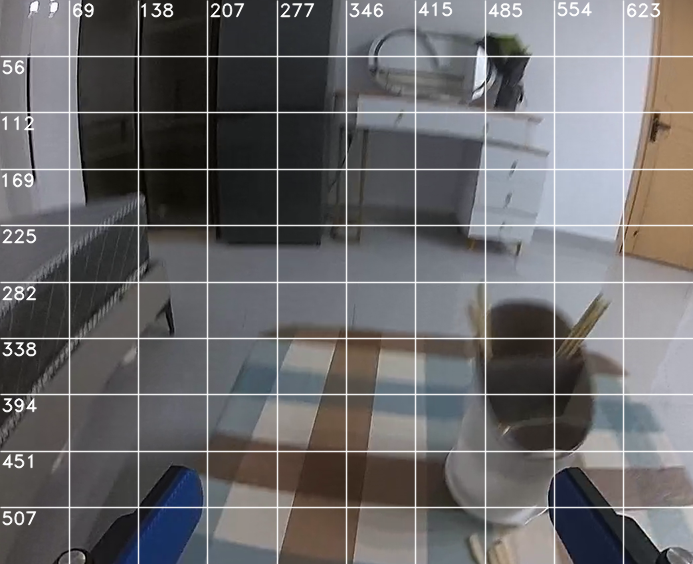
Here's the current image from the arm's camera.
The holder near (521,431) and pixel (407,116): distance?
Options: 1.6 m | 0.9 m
1.6 m
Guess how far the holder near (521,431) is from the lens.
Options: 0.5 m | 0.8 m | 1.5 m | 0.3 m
0.3 m
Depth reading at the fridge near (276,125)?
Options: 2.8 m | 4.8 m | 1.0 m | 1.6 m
1.6 m
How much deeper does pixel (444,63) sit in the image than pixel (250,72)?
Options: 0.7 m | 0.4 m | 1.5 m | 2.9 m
0.4 m
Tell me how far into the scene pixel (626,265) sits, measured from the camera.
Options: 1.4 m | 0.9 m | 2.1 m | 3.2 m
2.1 m
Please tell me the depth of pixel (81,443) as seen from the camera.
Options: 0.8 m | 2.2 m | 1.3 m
0.8 m
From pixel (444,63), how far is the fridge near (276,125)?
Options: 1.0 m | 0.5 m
1.0 m
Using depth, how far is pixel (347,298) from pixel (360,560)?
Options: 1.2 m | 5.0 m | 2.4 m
1.2 m
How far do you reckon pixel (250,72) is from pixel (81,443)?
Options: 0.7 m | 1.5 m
1.5 m
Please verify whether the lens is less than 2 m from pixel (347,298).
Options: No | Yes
Yes
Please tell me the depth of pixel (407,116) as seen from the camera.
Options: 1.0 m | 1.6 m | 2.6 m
1.6 m
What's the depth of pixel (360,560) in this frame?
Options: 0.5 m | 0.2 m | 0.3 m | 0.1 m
0.3 m
